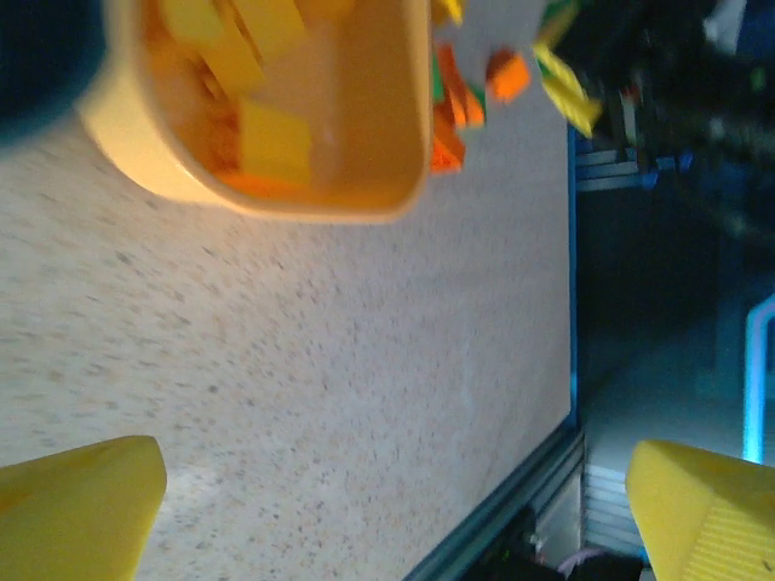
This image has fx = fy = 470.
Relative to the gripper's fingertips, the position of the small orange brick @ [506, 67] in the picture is higher.
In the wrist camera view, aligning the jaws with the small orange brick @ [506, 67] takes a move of 4.0 in right and 2.3 in up.
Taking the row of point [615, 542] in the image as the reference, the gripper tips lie above it.
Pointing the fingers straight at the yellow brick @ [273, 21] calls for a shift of 2.4 in left and 3.4 in up.
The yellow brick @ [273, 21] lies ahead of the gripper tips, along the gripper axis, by 7.6 in.
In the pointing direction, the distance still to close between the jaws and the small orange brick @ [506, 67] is 16.2 in.
